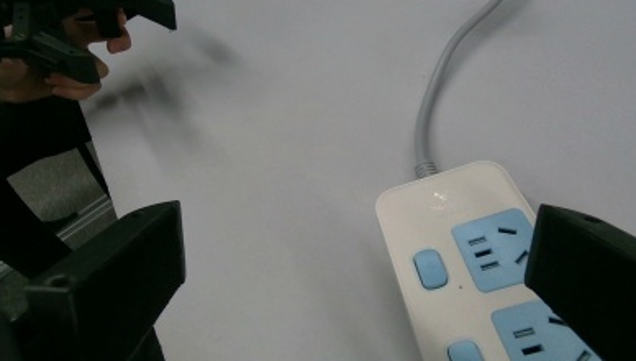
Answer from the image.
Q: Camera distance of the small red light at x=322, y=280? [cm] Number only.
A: Not in frame
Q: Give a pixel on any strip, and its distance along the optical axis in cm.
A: x=469, y=260, 16.0 cm
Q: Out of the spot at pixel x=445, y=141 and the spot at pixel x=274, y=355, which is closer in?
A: spot at pixel x=274, y=355
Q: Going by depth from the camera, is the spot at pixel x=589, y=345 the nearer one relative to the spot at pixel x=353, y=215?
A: Yes
